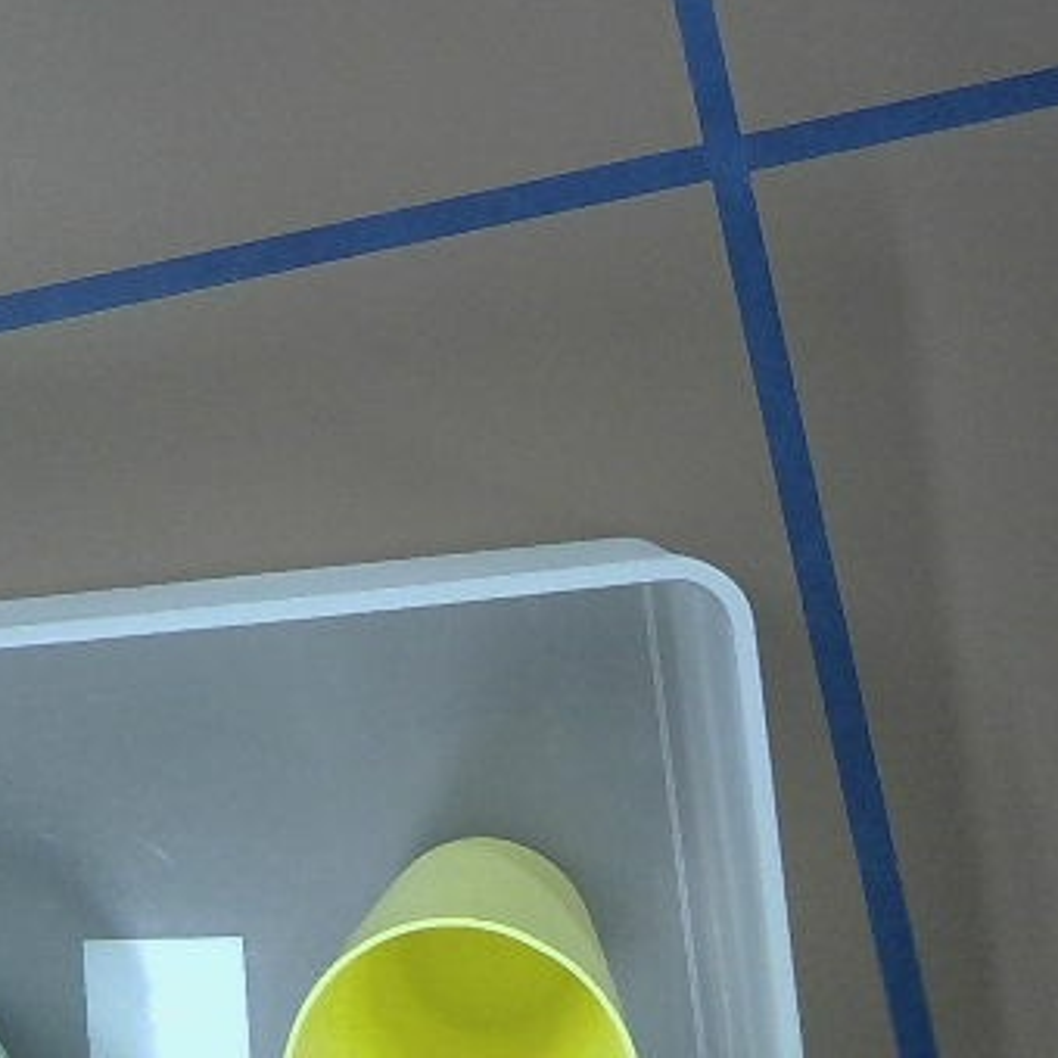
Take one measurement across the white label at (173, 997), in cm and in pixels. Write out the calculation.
Real span ~ 4.5 cm
Opposite edges: (85, 997), (247, 997)
Apparent span = 247 - 85 = 162 px
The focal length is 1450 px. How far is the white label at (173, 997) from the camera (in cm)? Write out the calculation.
Distance = focal length * real span / apparent span = 1450 * 4.5 / 162 = 40.3 cm
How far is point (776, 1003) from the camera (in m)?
0.28
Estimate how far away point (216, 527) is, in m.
0.40
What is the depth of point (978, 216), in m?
0.38
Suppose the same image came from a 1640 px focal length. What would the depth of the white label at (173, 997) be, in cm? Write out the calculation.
Distance = focal length * real span / apparent span = 1640 * 4.5 / 162 = 45.6 cm
